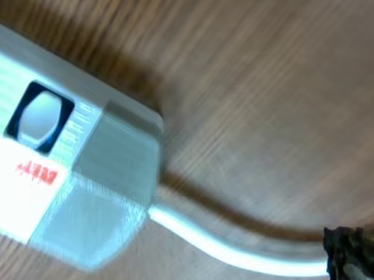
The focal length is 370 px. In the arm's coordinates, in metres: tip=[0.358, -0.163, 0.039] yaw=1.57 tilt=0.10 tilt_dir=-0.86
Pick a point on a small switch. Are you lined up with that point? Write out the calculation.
Small switch: pixel (40, 118)
Spot straight below the gripper: (160, 166)
Gap right in the image: about -0.038 m
Gap up in the image: about 0.018 m
Image right, in the arm's axes = (cos(yaw), sin(yaw)) = (cos(1.57), sin(1.57)) = (0.001, 1.000)
Image up, in the arm's axes = (-sin(yaw), cos(yaw)) = (-1.000, 0.001)
Move = gap right * image right + gap up * image up = -0.038 * (0.001, 1.000) + 0.018 * (-1.000, 0.001) = (-0.018, -0.038) m
Goal = tip + move = (0.358, -0.163) + (-0.018, -0.038) = (0.340, -0.201) m
Length of the move = sqrt((-0.018)^2 + (-0.038)^2) = 0.042 m
Lined up (within 0.02 m)? 0.042 >= 0.02, so no
